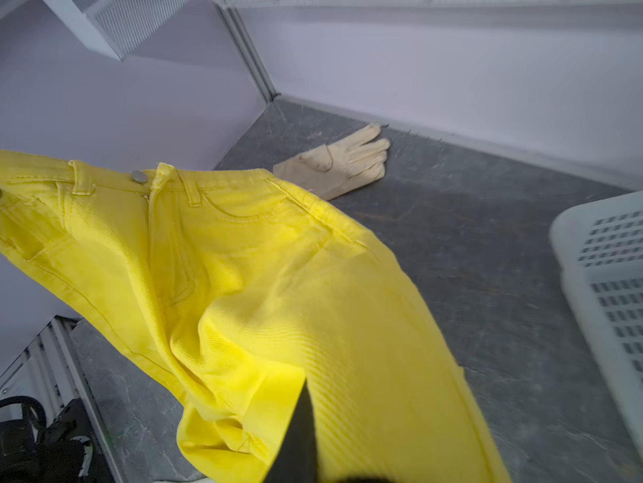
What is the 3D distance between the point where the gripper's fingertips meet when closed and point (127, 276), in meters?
0.213

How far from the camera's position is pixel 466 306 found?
366mm

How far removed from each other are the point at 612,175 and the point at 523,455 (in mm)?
365

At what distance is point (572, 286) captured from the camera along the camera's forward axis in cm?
26.9

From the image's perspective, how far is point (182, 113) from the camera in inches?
24.17

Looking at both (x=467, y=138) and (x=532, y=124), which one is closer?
(x=532, y=124)

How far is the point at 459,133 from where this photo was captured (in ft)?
1.614

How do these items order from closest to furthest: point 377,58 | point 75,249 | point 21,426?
point 75,249
point 21,426
point 377,58

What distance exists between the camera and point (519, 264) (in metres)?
0.369

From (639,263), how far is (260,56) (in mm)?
814

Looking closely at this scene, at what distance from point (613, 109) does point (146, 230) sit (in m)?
0.542

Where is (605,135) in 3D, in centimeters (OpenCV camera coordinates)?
(37.3, -13.0, 35.3)

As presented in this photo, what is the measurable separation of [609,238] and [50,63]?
2.752 feet

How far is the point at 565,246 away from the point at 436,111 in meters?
0.318

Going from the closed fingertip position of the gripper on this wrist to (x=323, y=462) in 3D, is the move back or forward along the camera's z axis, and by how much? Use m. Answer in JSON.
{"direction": "back", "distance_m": 0.033}

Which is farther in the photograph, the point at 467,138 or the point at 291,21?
the point at 291,21

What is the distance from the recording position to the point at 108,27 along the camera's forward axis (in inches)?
14.89

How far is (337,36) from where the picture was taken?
0.518 meters

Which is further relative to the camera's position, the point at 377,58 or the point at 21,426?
the point at 377,58

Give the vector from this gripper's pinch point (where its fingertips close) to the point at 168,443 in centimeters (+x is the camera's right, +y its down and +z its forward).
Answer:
(-22.7, 23.0, 30.9)

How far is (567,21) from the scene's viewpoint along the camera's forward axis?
0.993 ft

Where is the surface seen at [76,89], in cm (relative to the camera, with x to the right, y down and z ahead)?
(-44.7, -25.8, 48.5)

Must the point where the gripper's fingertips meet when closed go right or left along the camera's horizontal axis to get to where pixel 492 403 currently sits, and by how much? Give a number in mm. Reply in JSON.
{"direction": "right", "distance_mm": 196}

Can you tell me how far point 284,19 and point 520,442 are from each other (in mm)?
765

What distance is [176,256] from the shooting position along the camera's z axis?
0.813 feet

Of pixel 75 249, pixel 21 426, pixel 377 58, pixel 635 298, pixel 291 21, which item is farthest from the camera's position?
pixel 291 21

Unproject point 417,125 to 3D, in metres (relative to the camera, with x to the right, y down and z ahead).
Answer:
(0.193, -0.216, 0.539)
